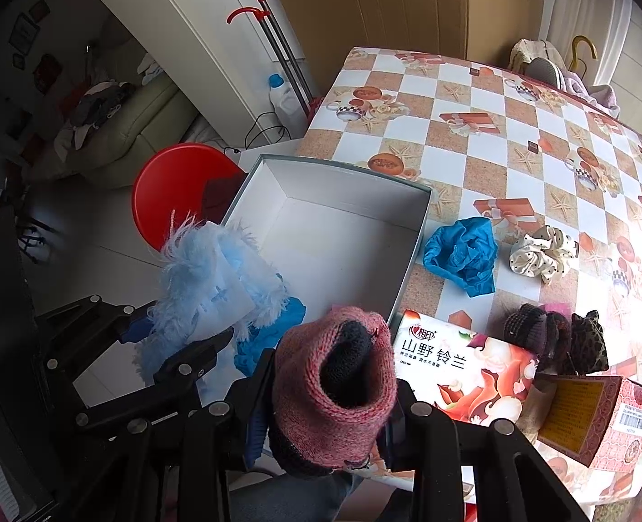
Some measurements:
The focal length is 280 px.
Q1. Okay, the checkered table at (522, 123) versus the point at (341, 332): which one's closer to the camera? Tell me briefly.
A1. The point at (341, 332).

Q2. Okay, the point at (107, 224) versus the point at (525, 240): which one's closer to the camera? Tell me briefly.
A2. The point at (525, 240).

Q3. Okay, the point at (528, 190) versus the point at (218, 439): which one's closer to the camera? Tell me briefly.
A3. The point at (218, 439).

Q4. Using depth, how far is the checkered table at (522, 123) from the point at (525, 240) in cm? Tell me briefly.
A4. I get 26.6 centimeters.

